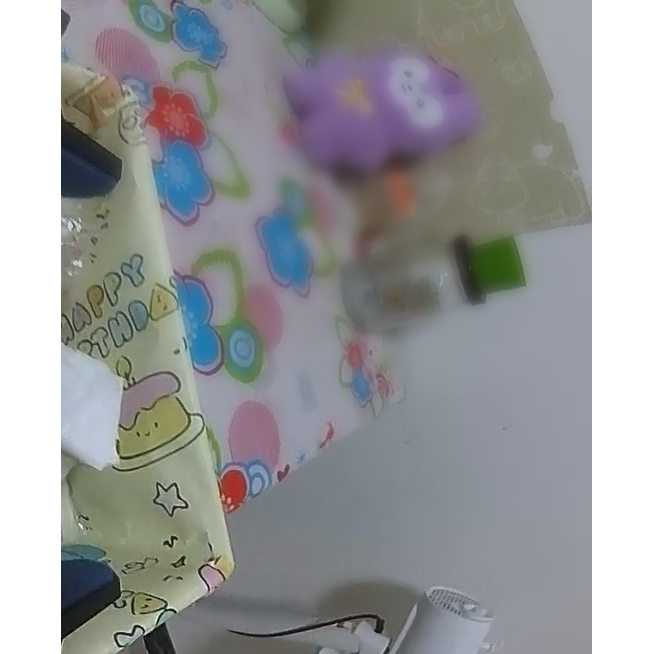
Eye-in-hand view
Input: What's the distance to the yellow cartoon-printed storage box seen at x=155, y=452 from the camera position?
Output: About 19.0 centimetres.
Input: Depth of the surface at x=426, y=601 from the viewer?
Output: About 57.2 centimetres.
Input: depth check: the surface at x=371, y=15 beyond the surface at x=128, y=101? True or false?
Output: True.
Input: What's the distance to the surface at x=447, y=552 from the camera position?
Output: About 70.3 centimetres.
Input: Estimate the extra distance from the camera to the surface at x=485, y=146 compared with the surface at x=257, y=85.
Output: About 11.9 centimetres.
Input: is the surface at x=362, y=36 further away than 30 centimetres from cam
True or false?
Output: True.
